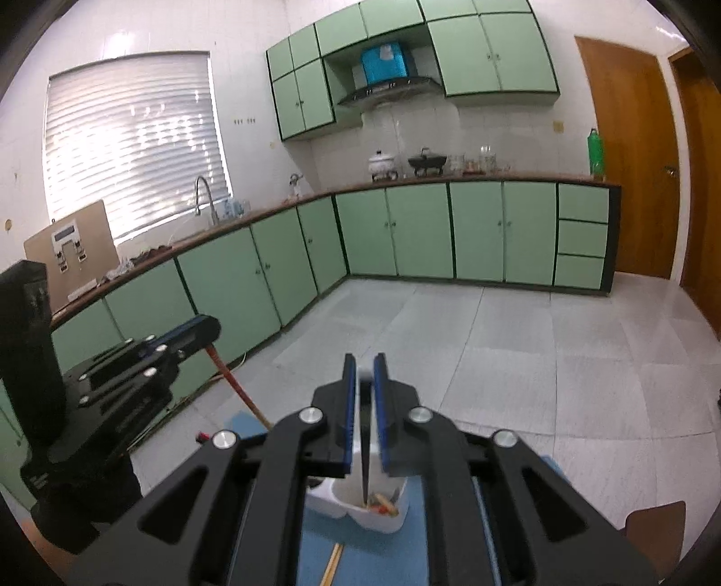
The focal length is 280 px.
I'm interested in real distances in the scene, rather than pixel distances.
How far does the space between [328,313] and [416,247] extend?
81.0cm

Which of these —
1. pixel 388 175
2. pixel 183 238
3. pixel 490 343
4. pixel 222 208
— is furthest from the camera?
pixel 388 175

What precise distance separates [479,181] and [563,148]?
0.920 m

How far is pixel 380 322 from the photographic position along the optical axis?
173.7cm

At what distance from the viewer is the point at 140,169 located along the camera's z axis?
4.179 feet

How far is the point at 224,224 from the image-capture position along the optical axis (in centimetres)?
160.4

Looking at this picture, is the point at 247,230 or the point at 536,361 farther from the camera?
the point at 247,230

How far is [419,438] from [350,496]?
0.242 m

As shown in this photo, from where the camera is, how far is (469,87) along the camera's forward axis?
133.6cm

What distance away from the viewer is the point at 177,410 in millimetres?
1206

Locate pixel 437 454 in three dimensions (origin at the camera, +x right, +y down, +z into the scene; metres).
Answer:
(0.019, 0.040, 0.060)

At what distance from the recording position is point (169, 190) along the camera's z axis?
151.2cm

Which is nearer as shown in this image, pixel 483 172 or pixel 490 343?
pixel 490 343

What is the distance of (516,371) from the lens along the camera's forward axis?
111.9 centimetres

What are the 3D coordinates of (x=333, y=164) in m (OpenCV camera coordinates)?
(-0.303, -1.343, 2.613)

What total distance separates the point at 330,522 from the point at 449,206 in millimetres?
1841

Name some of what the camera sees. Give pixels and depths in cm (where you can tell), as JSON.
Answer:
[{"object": "loose wooden chopstick", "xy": [332, 566]}, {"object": "blue mat", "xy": [374, 555]}, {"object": "white utensil holder", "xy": [336, 503], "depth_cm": 22.0}, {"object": "thin dark utensil", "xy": [364, 464]}]

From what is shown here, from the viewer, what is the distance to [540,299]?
1581mm
